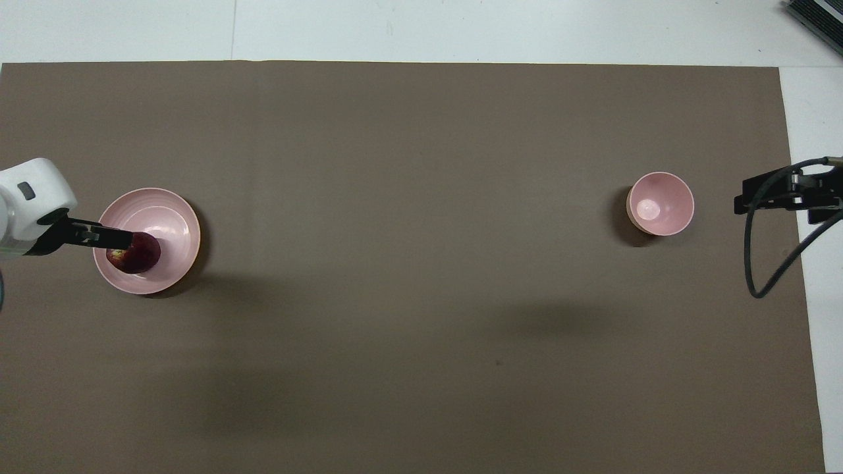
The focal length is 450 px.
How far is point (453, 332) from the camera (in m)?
0.86
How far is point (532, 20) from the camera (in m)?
0.95
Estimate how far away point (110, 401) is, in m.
0.82
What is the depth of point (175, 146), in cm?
89.7
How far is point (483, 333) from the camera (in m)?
0.85
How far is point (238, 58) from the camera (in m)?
0.93
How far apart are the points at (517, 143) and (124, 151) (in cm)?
78.3
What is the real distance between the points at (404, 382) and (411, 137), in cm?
47.9
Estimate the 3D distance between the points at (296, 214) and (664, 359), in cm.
75.8
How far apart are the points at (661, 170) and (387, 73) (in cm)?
58.5
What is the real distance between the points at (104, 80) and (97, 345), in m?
0.53
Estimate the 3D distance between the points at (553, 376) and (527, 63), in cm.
62.9
